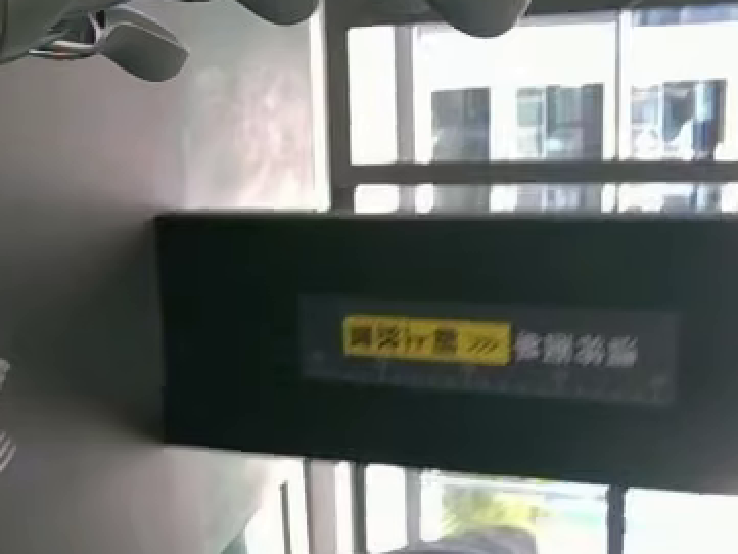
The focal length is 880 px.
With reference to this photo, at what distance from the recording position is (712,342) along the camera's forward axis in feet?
1.340

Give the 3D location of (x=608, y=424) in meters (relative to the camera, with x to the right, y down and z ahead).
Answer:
(0.109, 0.067, 0.423)

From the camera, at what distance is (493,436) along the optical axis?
437 millimetres

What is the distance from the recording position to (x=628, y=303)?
0.415m

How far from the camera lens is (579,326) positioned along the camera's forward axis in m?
0.420

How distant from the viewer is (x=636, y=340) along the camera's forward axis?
1.364 ft

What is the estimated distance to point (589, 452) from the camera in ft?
1.401

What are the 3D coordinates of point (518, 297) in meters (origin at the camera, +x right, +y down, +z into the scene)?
(0.069, 0.009, 0.427)

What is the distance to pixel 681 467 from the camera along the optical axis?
0.420 metres

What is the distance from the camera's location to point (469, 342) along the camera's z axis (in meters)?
0.434

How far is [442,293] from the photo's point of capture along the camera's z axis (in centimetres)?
43.6
